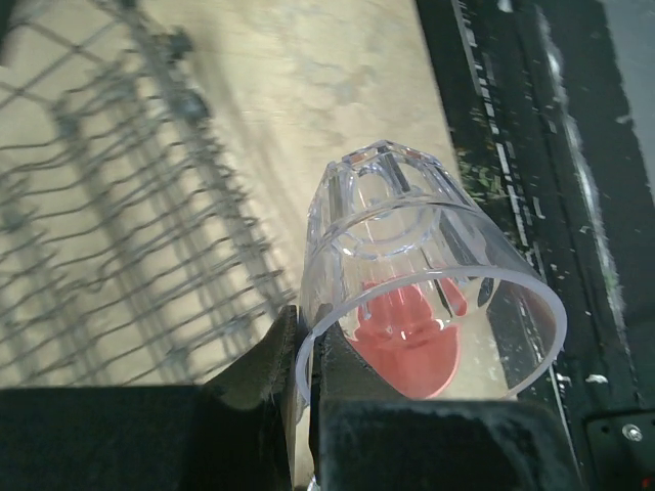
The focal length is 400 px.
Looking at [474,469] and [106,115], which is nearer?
[474,469]

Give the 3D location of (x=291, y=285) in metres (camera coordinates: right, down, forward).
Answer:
(-0.043, 0.038, 0.412)

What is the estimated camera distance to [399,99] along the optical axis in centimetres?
38.5

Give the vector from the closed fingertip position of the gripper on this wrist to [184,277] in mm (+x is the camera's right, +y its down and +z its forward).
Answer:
(-153, 6, 285)

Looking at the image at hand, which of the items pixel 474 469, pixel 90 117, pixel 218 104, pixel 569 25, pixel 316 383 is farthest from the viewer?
pixel 90 117

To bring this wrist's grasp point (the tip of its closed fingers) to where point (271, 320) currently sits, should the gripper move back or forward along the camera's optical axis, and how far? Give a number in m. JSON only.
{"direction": "forward", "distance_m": 0.268}

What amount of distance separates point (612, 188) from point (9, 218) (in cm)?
64.9

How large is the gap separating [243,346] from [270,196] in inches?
6.34

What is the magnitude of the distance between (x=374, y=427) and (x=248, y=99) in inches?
16.86

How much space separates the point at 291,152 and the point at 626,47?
1.031 feet

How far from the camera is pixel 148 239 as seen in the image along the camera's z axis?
1.445 feet

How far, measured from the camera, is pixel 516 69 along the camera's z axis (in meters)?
0.36

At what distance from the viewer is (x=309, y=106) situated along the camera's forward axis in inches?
15.82

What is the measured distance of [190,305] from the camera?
0.43 meters

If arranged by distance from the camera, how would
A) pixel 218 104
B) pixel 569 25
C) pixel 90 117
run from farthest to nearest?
pixel 90 117, pixel 218 104, pixel 569 25

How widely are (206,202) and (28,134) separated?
9.63 inches

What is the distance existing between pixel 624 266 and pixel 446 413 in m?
0.40

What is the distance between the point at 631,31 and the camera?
0.34 metres

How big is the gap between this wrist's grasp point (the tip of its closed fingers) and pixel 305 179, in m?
0.28

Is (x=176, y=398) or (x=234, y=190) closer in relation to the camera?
(x=176, y=398)

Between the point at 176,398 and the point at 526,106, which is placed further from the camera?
the point at 526,106

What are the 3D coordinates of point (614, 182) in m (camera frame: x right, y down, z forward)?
(0.248, -0.058, 0.346)

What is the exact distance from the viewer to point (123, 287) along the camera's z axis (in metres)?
0.45

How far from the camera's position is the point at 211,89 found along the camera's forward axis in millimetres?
421

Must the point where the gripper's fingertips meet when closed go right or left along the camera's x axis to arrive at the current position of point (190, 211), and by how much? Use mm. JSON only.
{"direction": "left", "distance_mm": 145}

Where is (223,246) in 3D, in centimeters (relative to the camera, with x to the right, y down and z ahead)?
(-11.6, -0.3, 42.3)

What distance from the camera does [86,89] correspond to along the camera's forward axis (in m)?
0.45
